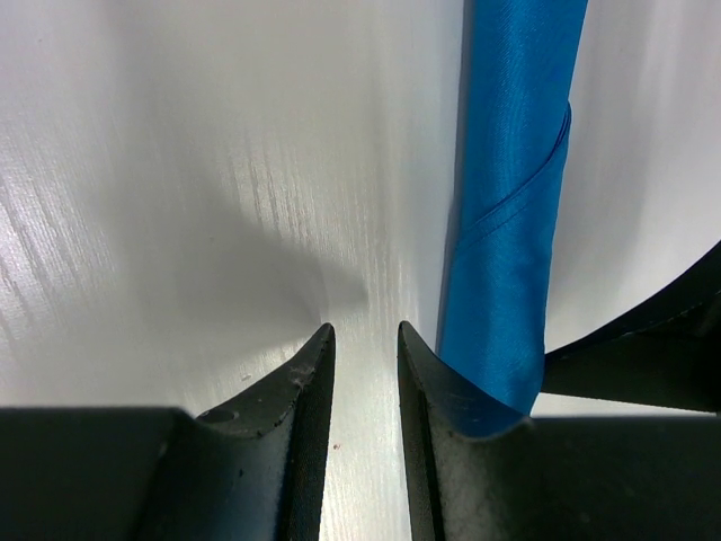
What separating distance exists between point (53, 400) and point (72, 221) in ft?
0.165

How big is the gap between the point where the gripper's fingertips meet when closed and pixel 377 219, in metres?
0.037

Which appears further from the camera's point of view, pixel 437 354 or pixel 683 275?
pixel 437 354

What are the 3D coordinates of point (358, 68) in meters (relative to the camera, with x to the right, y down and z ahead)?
(-0.002, -0.061, 0.131)

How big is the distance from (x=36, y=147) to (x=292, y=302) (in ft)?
0.257

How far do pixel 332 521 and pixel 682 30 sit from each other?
269 millimetres

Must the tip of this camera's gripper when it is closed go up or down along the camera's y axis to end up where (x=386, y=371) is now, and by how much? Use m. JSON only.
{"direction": "down", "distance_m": 0.021}

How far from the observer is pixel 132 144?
0.109m

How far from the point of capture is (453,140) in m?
0.156

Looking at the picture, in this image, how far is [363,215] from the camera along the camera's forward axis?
0.486 feet

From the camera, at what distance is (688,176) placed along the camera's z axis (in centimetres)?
24.1

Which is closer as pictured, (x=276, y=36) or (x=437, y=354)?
(x=276, y=36)

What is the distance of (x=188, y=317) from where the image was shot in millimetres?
130

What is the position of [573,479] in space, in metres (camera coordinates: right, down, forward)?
(0.015, 0.015, 0.032)

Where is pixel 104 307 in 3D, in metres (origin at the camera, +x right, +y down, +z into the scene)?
(-0.070, 0.009, 0.118)

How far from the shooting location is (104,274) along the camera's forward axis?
115mm

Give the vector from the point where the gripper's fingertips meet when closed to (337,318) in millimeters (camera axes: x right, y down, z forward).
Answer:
(-9, -2, 7)

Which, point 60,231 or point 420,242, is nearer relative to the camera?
point 60,231

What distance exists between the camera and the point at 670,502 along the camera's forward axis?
3.0 centimetres

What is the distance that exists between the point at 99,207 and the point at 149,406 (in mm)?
61

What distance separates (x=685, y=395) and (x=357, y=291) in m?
0.135

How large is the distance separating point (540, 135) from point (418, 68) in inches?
1.82

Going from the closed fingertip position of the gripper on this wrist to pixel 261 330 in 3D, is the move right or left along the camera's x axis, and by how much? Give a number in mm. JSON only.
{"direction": "left", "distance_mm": 32}

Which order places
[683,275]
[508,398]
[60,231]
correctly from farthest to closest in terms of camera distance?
1. [508,398]
2. [683,275]
3. [60,231]

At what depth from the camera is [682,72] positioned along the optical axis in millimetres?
209

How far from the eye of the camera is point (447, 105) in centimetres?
15.1

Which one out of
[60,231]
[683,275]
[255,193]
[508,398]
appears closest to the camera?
[60,231]
